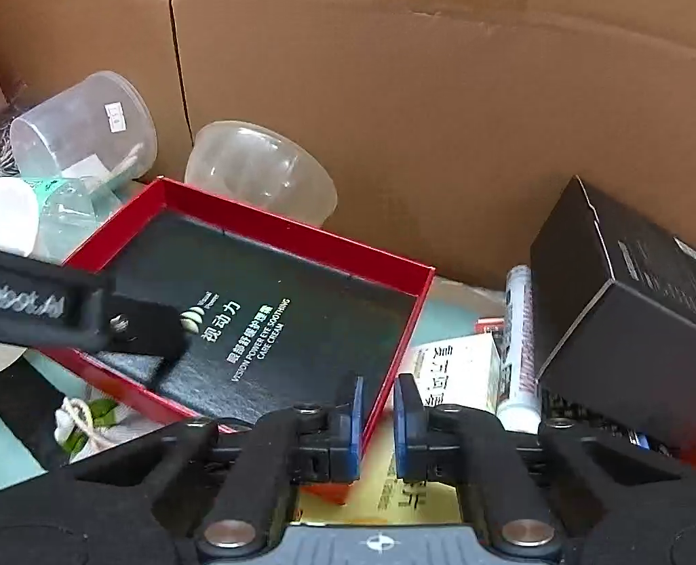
Question: Which has the lower depth value, the surface at (285, 501) or the surface at (496, 59)?
Answer: The surface at (285, 501).

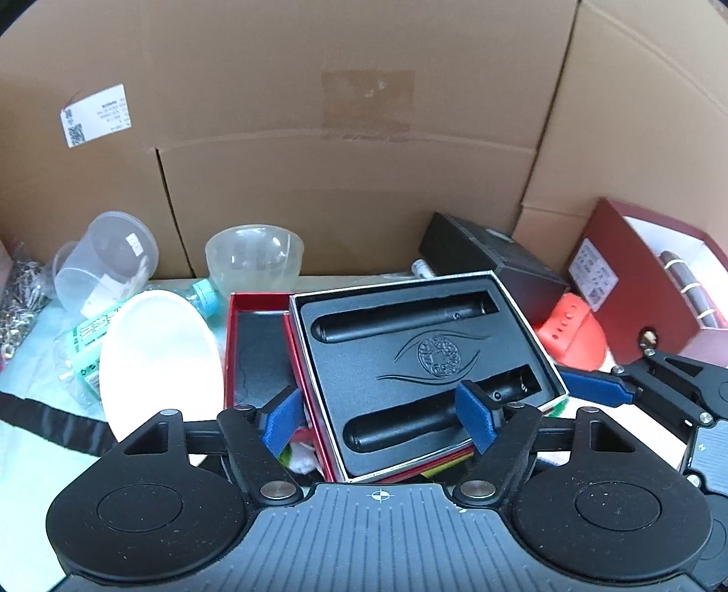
Question: Which has the lower depth value, the surface at (321, 21) or the surface at (301, 256)?
Answer: The surface at (321, 21).

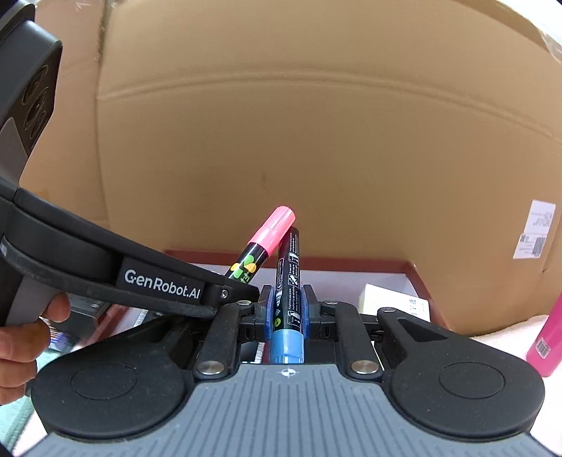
Question: Which has the lower depth value, the surface at (236, 23) or the surface at (204, 239)?
Answer: The surface at (236, 23).

